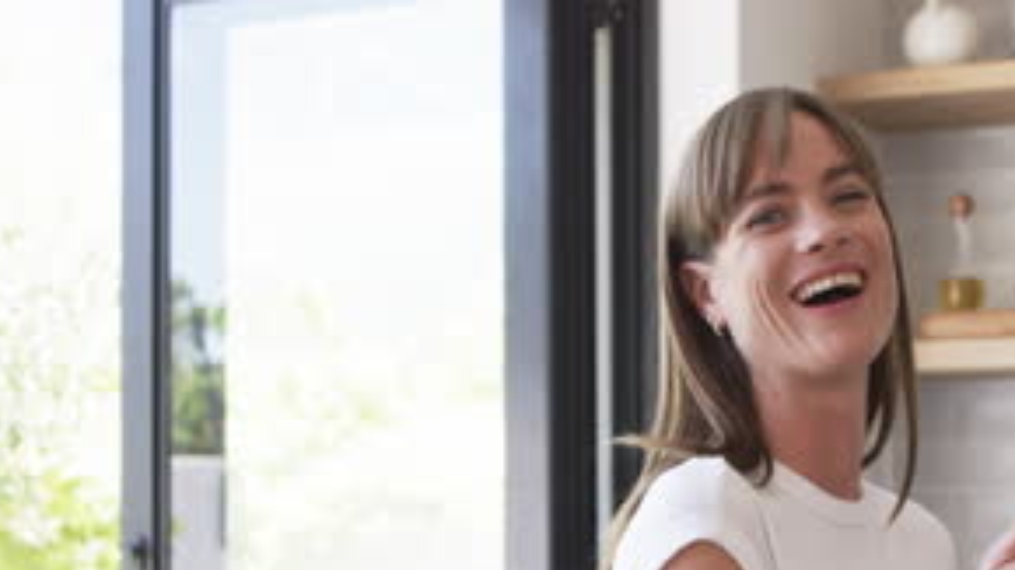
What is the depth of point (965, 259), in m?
3.686
